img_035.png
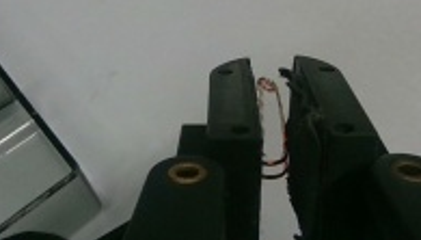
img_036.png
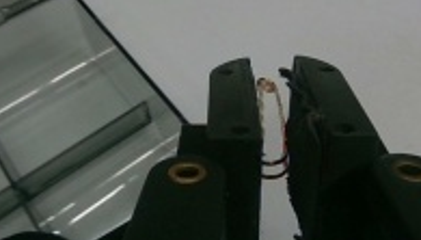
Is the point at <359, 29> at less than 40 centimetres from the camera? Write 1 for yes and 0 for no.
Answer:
1
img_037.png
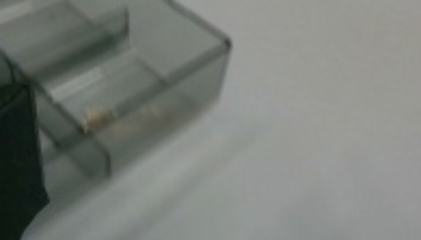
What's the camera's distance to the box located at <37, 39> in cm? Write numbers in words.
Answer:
Twenty-three centimetres
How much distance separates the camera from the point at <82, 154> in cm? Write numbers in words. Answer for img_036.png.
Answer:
Twenty centimetres
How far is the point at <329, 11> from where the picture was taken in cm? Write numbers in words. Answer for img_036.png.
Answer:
Twenty-six centimetres
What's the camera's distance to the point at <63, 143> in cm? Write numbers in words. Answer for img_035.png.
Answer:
Nineteen centimetres
